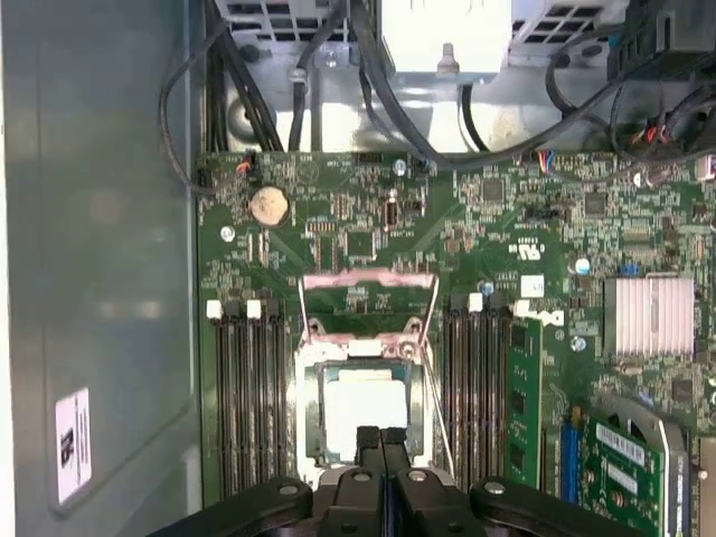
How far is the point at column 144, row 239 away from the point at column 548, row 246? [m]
Estimated: 0.206 metres.
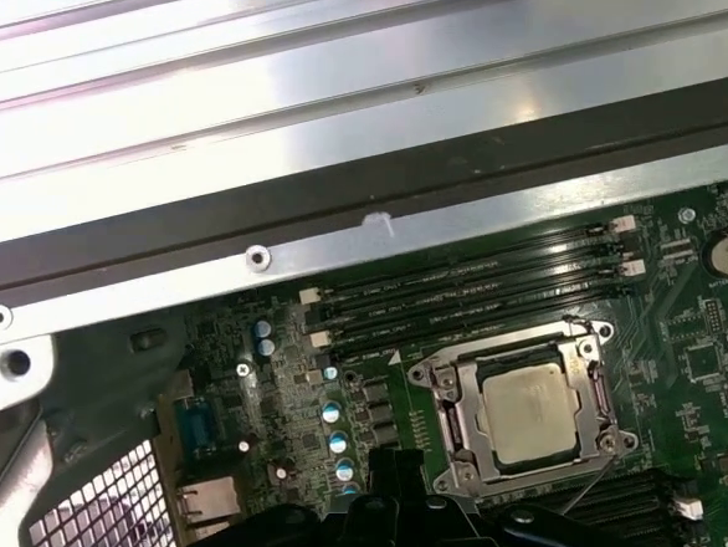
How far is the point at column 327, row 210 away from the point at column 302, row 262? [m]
Estimated: 0.011 metres.
